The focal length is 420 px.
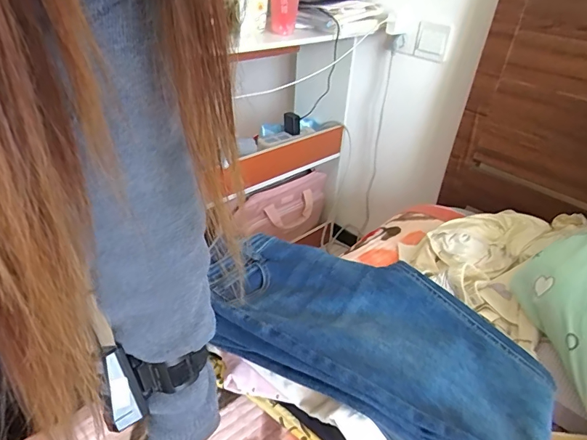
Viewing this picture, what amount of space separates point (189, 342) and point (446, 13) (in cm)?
95.1

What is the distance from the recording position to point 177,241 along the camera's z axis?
0.343m

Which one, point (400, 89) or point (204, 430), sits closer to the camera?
point (204, 430)

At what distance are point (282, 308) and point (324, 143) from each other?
0.855 metres

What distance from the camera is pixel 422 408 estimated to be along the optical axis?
0.430 meters

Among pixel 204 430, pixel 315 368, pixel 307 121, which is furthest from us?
pixel 307 121

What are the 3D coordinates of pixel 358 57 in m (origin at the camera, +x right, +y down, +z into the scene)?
(0.179, -0.447, 1.165)

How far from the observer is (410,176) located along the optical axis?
118.6 centimetres

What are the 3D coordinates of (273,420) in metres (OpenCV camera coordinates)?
(-0.026, 0.257, 0.545)

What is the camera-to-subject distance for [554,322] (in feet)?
1.923

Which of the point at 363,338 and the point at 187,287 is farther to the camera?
the point at 363,338

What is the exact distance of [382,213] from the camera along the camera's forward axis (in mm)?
1300

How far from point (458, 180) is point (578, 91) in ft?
1.028

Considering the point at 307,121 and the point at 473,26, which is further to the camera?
the point at 307,121

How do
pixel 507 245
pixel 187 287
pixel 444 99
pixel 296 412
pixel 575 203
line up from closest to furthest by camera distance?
pixel 187 287 → pixel 296 412 → pixel 507 245 → pixel 575 203 → pixel 444 99

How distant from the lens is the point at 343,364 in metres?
0.469

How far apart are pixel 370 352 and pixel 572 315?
0.964 ft

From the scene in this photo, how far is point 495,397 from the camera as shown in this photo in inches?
18.59

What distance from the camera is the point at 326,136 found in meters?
1.318

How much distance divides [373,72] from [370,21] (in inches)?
5.40

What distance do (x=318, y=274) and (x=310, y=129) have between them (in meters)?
0.804

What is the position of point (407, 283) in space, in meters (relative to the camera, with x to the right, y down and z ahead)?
(0.158, 0.088, 0.586)

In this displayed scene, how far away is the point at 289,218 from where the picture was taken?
129.8 cm
